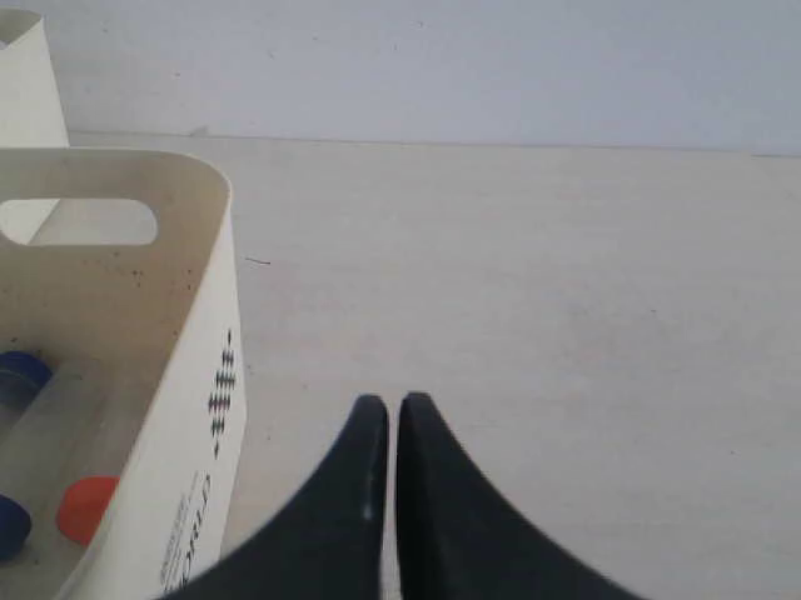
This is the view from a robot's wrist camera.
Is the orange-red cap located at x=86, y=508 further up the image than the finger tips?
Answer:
no
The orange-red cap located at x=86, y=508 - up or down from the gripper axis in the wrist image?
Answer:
down
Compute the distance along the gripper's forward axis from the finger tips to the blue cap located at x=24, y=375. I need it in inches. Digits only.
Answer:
8.1
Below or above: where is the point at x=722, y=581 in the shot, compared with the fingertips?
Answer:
below
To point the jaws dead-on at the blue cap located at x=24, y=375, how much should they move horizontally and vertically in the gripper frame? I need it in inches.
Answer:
left: 8.1, then down: 4.0
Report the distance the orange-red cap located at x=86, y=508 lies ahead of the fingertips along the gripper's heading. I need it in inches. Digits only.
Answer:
5.0
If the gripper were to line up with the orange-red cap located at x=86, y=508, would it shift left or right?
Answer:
left
